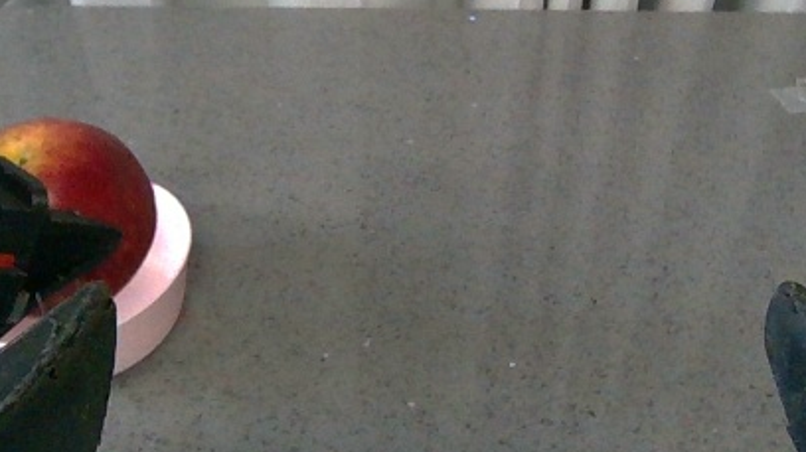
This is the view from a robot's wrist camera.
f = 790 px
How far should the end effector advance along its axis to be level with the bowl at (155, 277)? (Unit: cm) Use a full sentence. Along the gripper's pointing direction, the bowl at (155, 277) lies ahead of the fingertips by 21.8 cm.
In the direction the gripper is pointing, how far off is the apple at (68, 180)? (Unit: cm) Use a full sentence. To be level with the apple at (68, 180), the gripper must still advance 17.8 cm.
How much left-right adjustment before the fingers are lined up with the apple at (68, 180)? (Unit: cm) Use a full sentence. To line the gripper up with the apple at (68, 180), it needs to move 12.8 cm to the left.
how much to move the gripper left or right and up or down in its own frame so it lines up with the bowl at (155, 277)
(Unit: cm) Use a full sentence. The in-plane displacement from the gripper axis to the bowl at (155, 277) amounts to 11.6 cm to the left and 18.4 cm down.
